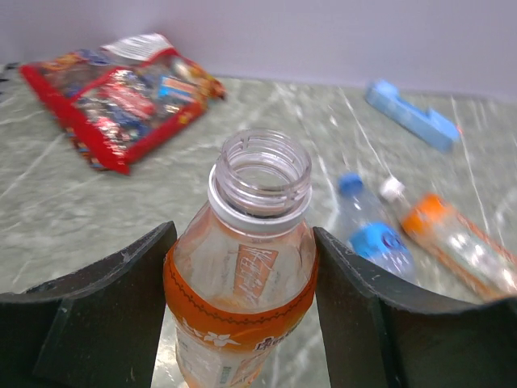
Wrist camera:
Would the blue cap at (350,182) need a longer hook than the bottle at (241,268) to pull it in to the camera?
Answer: yes
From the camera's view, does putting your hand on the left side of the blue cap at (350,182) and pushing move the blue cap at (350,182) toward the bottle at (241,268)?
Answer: no
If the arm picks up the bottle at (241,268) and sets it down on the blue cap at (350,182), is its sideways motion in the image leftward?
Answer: no
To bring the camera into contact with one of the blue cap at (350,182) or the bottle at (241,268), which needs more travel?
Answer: the blue cap
